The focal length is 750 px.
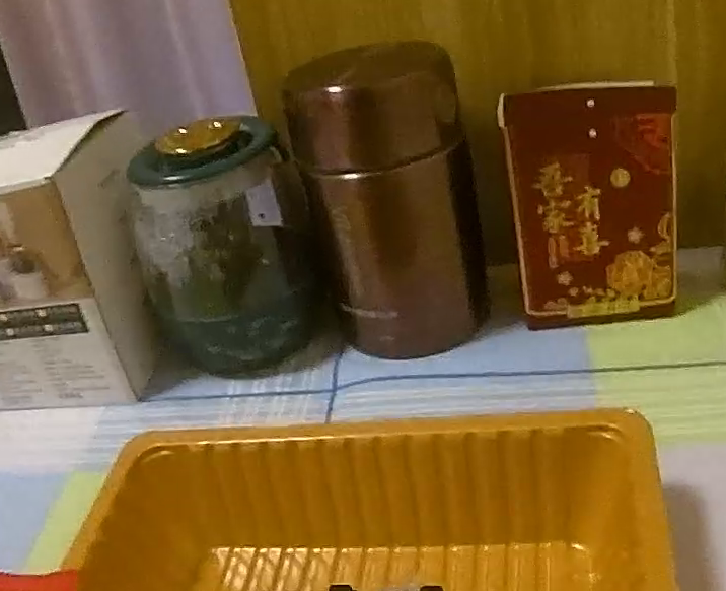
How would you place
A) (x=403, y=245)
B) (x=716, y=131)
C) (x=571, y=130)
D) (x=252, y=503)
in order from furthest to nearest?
1. (x=716, y=131)
2. (x=403, y=245)
3. (x=571, y=130)
4. (x=252, y=503)

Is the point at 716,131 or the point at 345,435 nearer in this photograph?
the point at 345,435

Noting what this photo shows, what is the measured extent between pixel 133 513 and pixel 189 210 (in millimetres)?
192

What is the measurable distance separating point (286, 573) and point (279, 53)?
13.77 inches

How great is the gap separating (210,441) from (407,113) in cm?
21.9

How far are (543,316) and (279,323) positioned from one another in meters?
0.18

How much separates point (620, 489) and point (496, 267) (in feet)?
0.96

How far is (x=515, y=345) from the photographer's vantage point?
502mm

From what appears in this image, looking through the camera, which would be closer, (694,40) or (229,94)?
(694,40)

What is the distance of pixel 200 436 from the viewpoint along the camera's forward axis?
0.39 m

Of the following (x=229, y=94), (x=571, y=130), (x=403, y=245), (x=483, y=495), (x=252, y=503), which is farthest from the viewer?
(x=229, y=94)

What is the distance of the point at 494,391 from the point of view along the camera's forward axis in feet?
1.54

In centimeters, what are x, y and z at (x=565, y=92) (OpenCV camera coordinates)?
(11.4, -11.9, 41.7)

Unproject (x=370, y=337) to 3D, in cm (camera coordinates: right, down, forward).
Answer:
(0.5, 2.8, 51.3)

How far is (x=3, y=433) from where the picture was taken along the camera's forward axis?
0.53 metres

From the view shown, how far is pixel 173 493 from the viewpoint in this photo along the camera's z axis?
387 mm

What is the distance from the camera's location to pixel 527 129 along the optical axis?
435 mm

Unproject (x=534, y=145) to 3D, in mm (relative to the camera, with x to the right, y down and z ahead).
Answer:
(101, -91, 440)

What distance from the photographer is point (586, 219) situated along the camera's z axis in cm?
46.2

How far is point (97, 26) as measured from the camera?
1343mm

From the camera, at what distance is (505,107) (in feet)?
1.40

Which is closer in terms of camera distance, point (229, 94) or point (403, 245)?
point (403, 245)

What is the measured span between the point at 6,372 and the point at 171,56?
101.8 centimetres
